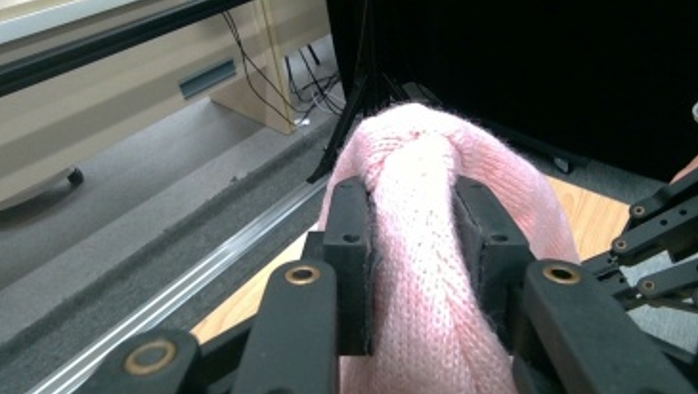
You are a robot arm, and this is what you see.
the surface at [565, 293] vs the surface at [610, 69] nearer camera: the surface at [565, 293]
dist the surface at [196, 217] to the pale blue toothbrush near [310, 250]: not in this picture
